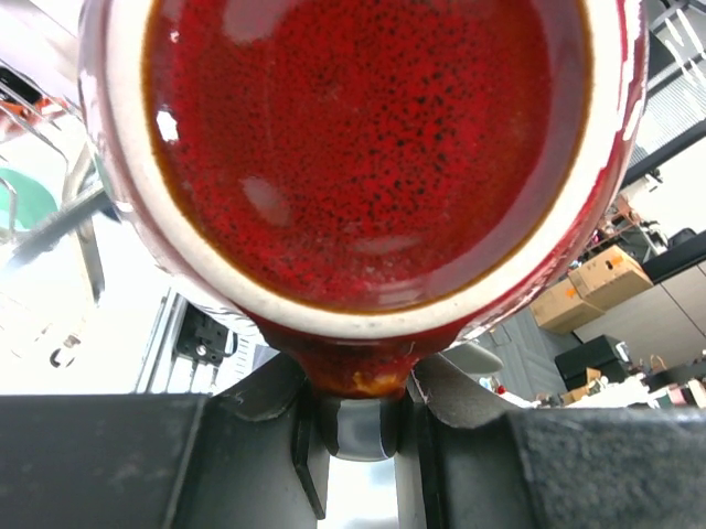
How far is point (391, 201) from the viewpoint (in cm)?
7.5

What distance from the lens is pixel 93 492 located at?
0.030 meters

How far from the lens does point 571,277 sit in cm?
378.8

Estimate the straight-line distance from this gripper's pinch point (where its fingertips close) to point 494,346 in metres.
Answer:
3.033

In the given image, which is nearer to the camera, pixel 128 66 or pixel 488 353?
pixel 128 66

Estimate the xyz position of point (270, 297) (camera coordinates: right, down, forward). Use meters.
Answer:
(-0.016, 0.006, 0.078)

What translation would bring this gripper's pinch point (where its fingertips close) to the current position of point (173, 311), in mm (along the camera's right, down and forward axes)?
(-265, 47, 463)

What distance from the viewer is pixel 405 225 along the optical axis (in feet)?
0.252

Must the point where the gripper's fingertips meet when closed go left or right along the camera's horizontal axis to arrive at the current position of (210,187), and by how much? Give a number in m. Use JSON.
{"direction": "left", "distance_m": 0.027}

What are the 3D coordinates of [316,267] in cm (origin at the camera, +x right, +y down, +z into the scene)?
(-0.8, 0.0, 7.8)

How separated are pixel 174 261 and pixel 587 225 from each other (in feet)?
0.242

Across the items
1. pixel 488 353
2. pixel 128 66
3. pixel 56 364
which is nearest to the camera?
pixel 128 66

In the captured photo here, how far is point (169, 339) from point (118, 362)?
7.2cm

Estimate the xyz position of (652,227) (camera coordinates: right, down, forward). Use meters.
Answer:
(3.073, -0.393, 4.460)

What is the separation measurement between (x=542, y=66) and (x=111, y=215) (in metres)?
0.687

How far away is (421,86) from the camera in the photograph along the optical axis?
71mm

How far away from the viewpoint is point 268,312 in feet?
0.254

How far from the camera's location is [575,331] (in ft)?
13.472

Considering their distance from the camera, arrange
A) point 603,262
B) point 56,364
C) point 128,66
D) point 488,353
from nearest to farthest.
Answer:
point 128,66 → point 56,364 → point 488,353 → point 603,262

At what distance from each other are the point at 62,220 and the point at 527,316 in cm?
394.3

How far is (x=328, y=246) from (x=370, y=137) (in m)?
0.020

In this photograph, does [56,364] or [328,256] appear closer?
[328,256]

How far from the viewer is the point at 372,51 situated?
70 millimetres

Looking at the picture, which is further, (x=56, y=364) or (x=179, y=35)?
(x=56, y=364)

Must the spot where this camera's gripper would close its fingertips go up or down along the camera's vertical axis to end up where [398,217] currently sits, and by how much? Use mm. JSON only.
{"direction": "up", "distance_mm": 28}

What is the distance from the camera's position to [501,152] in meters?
0.074

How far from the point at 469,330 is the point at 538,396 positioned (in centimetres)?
333.9
